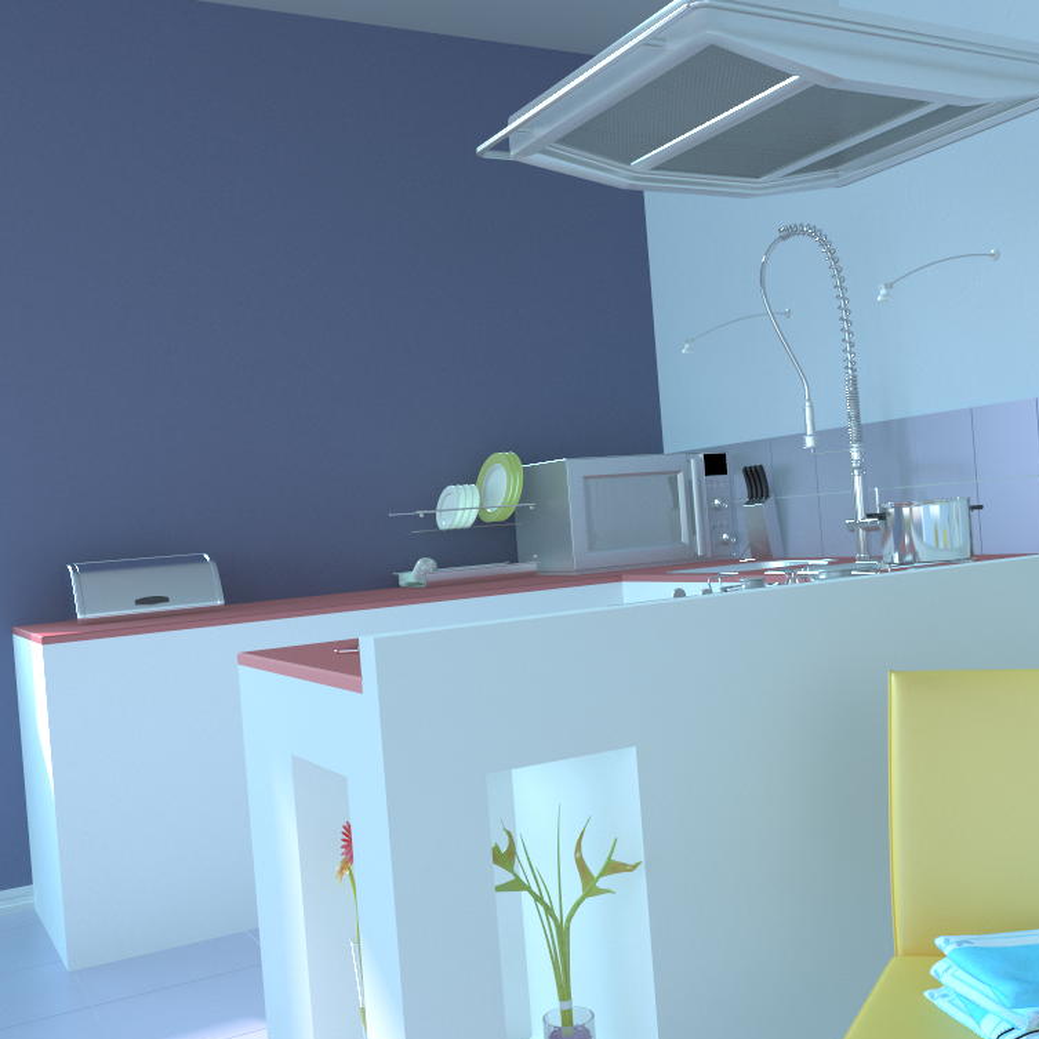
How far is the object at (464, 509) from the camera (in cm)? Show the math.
Opposite edges: (467, 484), (465, 528)
Actual size ≈ 13.5 cm
Size in the image = √((467 - 465)² + (528 - 484)²) = 44 px
Focal length ≈ 1220 px
Distance = focal length · actual size / size in the image = 1220 · 13.5 / 44 = 374.3 cm
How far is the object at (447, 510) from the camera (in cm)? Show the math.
Opposite edges: (450, 485), (443, 530)
Actual size ≈ 13.9 cm
Size in the image = √((450 - 443)² + (530 - 485)²) = 46 px
Distance = focal length · actual size / size in the image = 1220 · 13.9 / 46 = 368.7 cm
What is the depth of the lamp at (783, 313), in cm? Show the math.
Opposite edges: (682, 347), (789, 308)
Actual size ≈ 33.3 cm
Size in the image = √((789 - 682)² + (347 - 308)²) = 114 px
Distance = focal length · actual size / size in the image = 1220 · 33.3 / 114 = 356.4 cm
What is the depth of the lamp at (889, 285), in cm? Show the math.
Opposite edges: (877, 295), (999, 250)
Actual size ≈ 30.9 cm
Size in the image = √((999 - 877)² + (295 - 250)²) = 130 px
Distance = focal length · actual size / size in the image = 1220 · 30.9 / 130 = 290.0 cm
